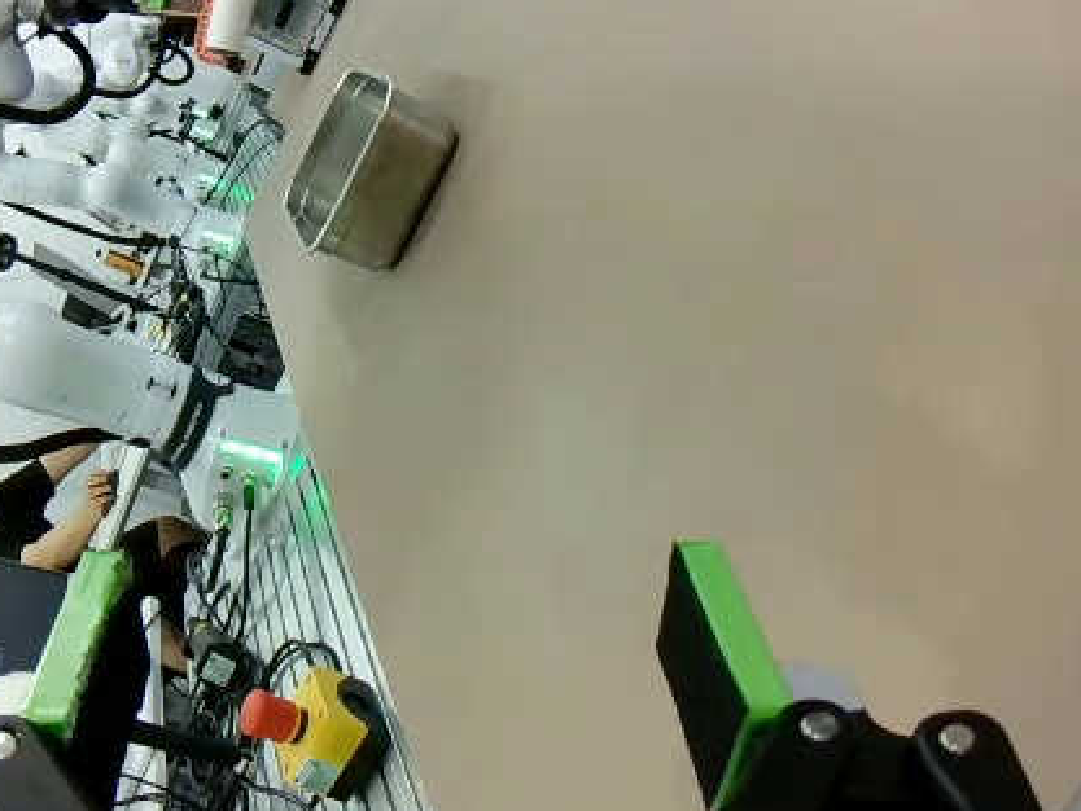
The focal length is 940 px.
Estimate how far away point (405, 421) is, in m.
0.511
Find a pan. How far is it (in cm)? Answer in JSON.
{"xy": [369, 167], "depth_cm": 57.7}
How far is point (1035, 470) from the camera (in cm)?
18.2
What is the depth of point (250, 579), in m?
1.119
